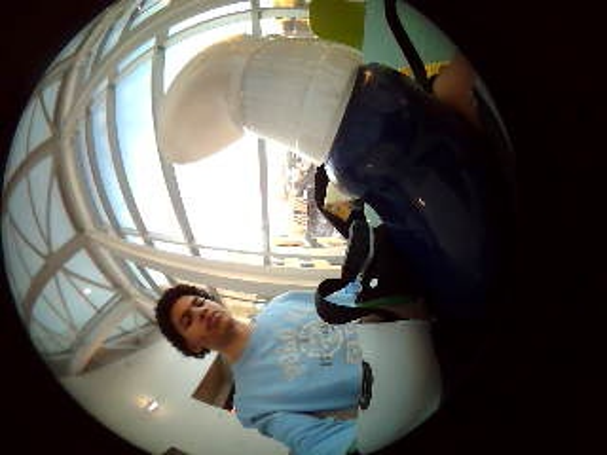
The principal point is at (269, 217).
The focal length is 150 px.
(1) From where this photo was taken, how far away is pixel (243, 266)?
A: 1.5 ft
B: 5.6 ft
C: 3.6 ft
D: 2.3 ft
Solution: B: 5.6 ft
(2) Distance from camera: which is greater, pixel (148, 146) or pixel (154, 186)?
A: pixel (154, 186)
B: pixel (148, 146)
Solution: A: pixel (154, 186)
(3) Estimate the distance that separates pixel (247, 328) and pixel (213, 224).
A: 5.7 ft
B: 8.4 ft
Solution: A: 5.7 ft
